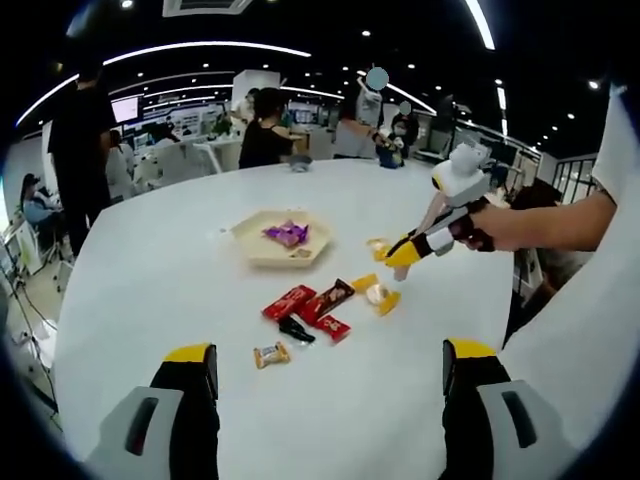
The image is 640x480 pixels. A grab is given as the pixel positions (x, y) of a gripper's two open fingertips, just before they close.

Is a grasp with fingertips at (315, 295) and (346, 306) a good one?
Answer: No

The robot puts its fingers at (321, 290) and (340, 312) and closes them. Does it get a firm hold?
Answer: Yes

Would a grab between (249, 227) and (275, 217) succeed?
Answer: No

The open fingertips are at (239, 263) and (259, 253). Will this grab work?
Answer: Yes

